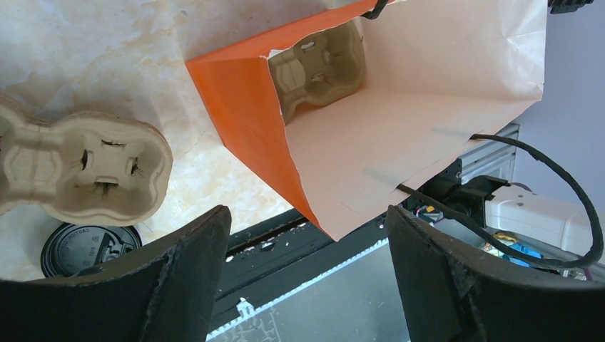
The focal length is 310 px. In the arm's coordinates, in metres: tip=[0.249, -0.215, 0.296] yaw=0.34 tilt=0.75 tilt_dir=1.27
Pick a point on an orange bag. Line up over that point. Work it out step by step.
Orange bag: pixel (454, 78)
Going straight down, the gripper lands at: (197, 129)
Gap right in the image ≈ 0.209 m
Gap up in the image ≈ 0.064 m
Image right, in the arm's axes = (cos(yaw), sin(yaw)) = (cos(0.34), sin(0.34)) = (0.943, 0.333)
Image up, in the arm's axes = (-sin(yaw), cos(yaw)) = (-0.333, 0.943)
Move = gap right * image right + gap up * image up = 0.209 * (0.943, 0.333) + 0.064 * (-0.333, 0.943) = (0.176, 0.130) m
Goal = tip + move = (0.249, -0.215) + (0.176, 0.130) = (0.425, -0.085) m
Length of the move = sqrt(0.176^2 + 0.130^2) = 0.219 m
Lined up already (within 0.02 m)? 0.219 >= 0.02, so no
